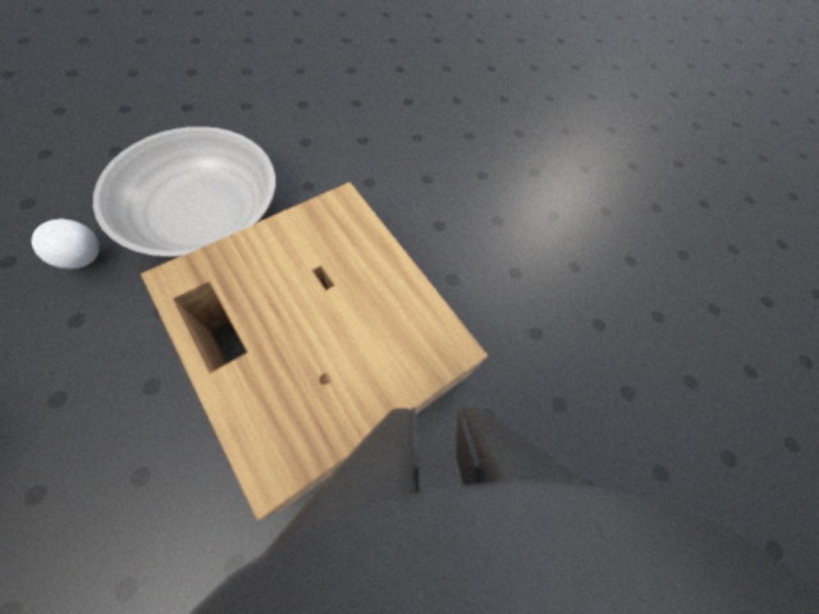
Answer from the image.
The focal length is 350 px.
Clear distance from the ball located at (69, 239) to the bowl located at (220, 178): 1.1 cm
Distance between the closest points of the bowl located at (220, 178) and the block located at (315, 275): 1.0 cm
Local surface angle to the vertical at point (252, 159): 33°
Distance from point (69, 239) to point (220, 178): 8.9 cm
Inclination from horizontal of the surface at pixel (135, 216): 43°
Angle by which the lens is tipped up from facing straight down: 25°
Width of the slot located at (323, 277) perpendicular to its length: 0.5 cm
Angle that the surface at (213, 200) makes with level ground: 0°
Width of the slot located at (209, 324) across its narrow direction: 1.7 cm
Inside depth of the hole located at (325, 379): 0.3 cm
